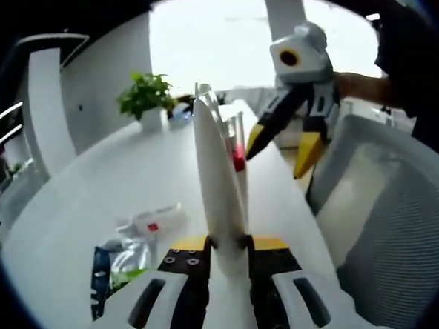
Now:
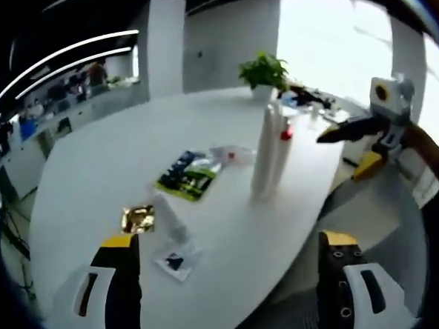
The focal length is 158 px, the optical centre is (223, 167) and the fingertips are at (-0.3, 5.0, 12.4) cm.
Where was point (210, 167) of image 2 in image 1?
[138, 261]
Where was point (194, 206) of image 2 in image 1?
out of view
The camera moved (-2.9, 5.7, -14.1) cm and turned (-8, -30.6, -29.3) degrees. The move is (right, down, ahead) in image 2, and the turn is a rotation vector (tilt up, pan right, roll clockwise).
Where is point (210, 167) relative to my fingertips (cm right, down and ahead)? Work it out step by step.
Match in image 1: (138, 261)
Lens distortion: too large to triangulate
Estimated depth ~ 37.1 cm
Right of the camera ~ -2.9 cm
Down from the camera ~ 0.0 cm
Offset = (right, down, depth) - fingertips = (-2.9, 0.0, 37.1) - (-0.3, 5.0, 12.4) = (-2.6, -5.0, 24.7) cm
Between the fingers? no
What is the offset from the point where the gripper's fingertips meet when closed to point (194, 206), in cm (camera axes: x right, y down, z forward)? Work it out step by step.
Match in image 1: out of view, so can't triangulate
Estimated depth ~ 28.0 cm
Right of the camera = (x - centre x) * depth / focal length = (194 - 223) * 28.0 / 158 = -5.1 cm
Down from the camera = (y - centre y) * depth / focal length = (206 - 167) * 28.0 / 158 = 6.9 cm
Offset = (right, down, depth) - fingertips = (-5.1, 6.9, 28.0) - (-0.3, 5.0, 12.4) = (-4.8, 1.9, 15.6) cm
Between the fingers? no
